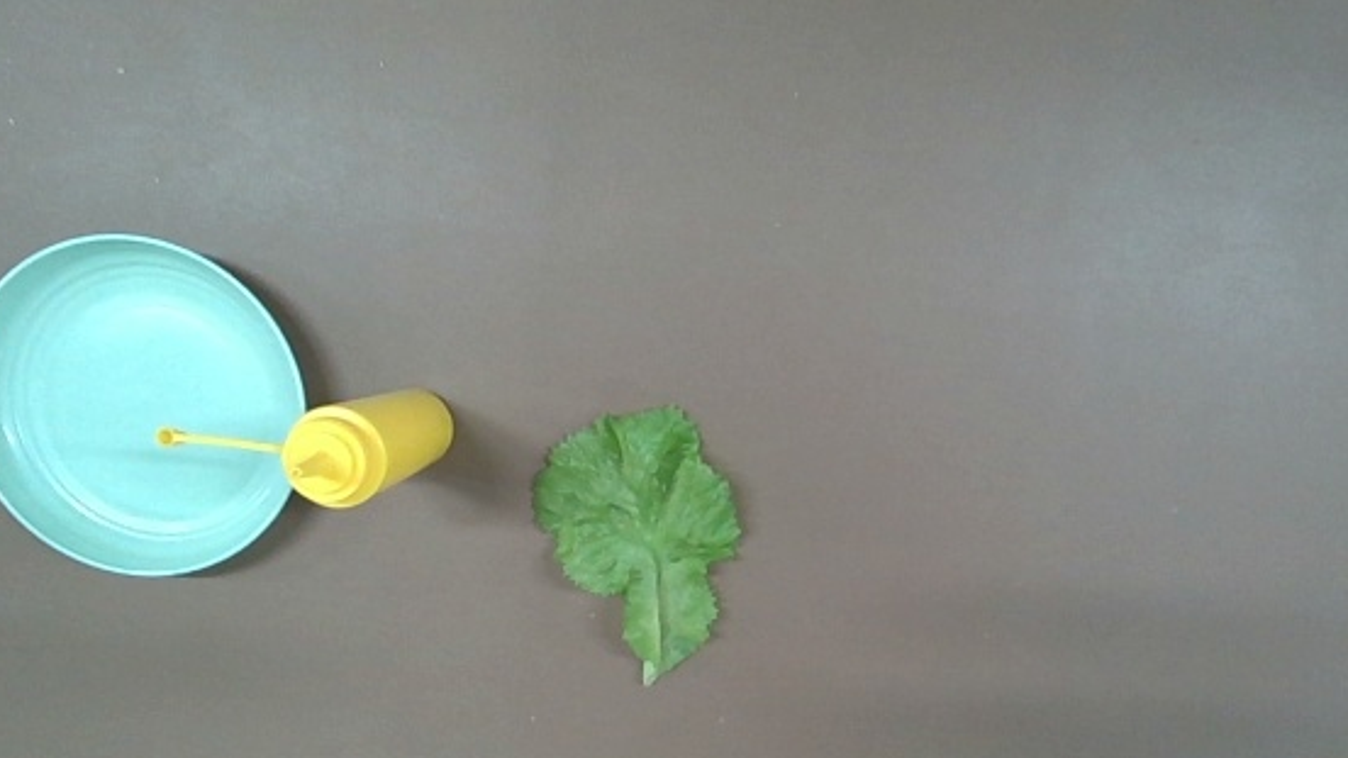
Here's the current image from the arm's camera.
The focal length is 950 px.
The green lettuce leaf is roughly 11.1 centimetres across.
By my estimate, the plate is 55.6 centimetres from the camera.
